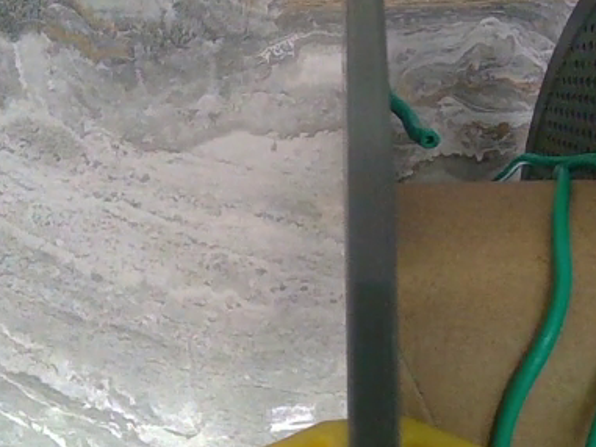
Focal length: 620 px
Operator: How far back from the lens is pixel column 509, row 349 in mm? Digits only.
Robot: 110
Operator: I need the depth offset of pixel column 129, row 364 relative to pixel column 571, row 333, please. (Unit: mm) Digits only.
Robot: 138
Operator: distance from camera to pixel column 430, row 107 in mm? Digits only.
Robot: 221
Operator: What's the distance to pixel column 141, row 410 from the camera position in mm? Digits only.
Robot: 252
